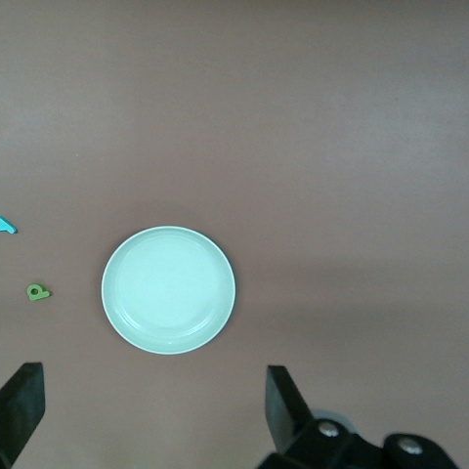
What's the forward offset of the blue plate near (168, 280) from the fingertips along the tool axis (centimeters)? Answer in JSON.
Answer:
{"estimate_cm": 41.3}
